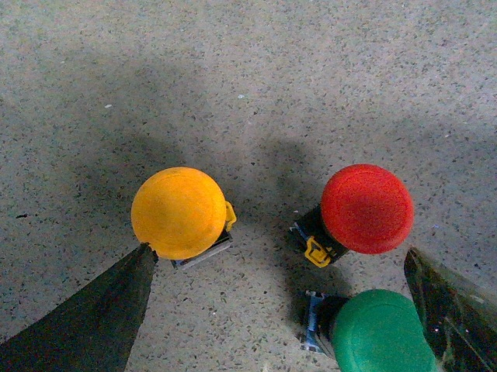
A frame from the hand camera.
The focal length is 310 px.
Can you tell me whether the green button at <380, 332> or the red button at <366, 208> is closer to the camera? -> the green button
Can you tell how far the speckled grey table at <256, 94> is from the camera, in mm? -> 226 mm
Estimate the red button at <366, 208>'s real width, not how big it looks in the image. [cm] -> 4 cm
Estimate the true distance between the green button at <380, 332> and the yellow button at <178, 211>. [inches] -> 3 in
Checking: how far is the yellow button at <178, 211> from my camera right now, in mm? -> 118 mm
